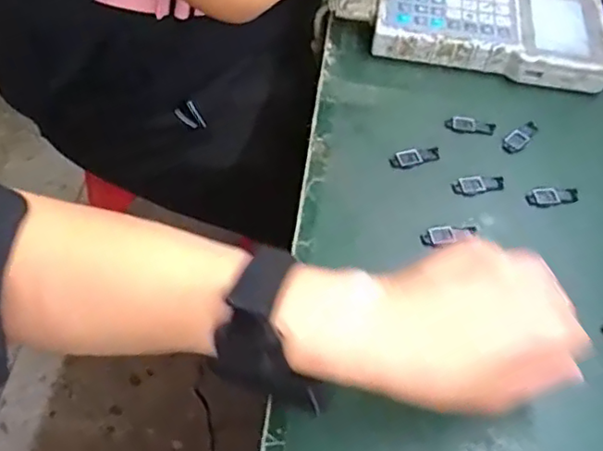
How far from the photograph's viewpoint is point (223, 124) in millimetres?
653

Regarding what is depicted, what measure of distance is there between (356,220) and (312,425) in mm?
152

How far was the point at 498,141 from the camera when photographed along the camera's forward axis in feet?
1.609

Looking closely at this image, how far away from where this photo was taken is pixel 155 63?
0.630m

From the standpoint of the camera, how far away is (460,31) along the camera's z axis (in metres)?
0.527

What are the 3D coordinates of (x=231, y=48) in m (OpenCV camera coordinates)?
(-0.072, -0.184, 0.632)

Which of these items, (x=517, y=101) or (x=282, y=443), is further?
(x=517, y=101)

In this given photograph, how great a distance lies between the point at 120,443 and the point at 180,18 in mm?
739

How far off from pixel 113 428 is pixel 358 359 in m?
0.882

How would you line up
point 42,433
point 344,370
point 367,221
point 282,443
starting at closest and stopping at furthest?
point 344,370 < point 282,443 < point 367,221 < point 42,433

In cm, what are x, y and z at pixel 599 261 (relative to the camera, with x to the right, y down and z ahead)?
(21.0, 2.5, 42.9)

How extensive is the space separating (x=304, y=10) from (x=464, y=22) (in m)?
0.169

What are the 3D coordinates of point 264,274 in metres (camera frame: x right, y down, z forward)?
(-0.018, 0.025, 0.302)

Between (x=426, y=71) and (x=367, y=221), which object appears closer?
(x=367, y=221)

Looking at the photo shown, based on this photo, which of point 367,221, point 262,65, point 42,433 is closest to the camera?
point 367,221

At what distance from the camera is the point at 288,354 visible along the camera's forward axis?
0.291 metres

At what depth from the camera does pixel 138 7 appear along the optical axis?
591mm

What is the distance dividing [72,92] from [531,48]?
46.8cm

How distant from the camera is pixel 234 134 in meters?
0.655

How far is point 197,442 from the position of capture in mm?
1018

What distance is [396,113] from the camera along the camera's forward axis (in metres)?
0.501

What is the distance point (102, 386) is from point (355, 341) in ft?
2.951

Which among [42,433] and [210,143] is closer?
[210,143]
